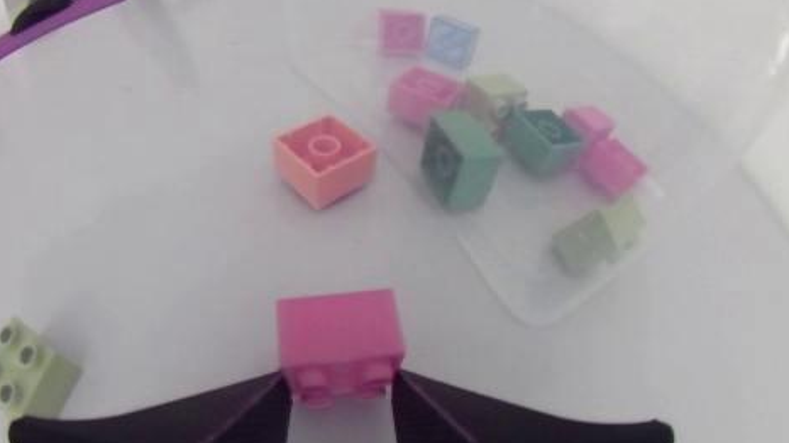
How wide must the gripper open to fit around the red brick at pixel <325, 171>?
Approximately 3.7 centimeters.

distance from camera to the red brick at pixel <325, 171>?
Approximately 14.2 centimeters.

